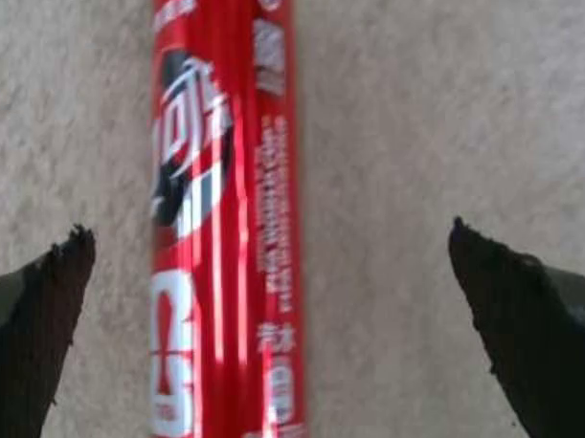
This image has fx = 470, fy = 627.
> Please tell me the depth of the point at (103, 101) as seen from the camera. (in millimetres) Roughly is fine. Answer in JSON.
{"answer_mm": 212}
> ok so the red can near (227, 201) and the point at (443, 168), which one is further away from the camera in this shot
Answer in JSON.
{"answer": "point at (443, 168)"}
> Camera-wise, the point at (215, 186) or the point at (118, 396), which is closer? Answer in JSON.
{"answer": "point at (215, 186)"}
